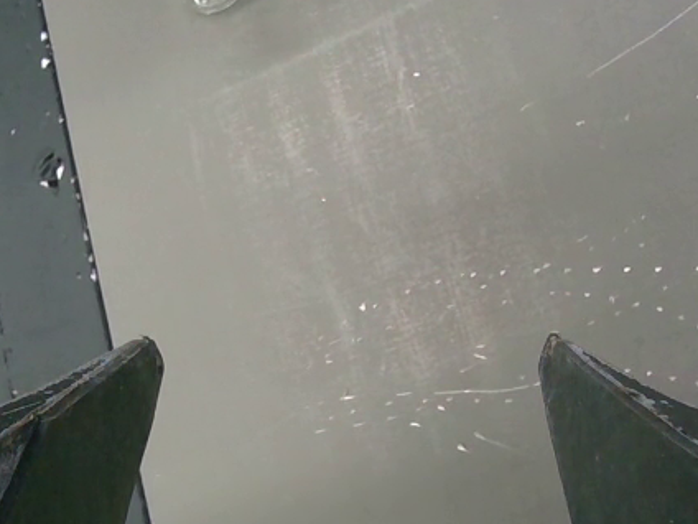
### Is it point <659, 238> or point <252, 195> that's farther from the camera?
point <252, 195>

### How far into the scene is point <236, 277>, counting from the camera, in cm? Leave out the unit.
31.7

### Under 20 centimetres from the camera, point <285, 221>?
No

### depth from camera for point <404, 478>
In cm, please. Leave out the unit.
27.7

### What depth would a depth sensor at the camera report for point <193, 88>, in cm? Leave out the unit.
34.1

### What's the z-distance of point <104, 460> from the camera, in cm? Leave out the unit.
11.8

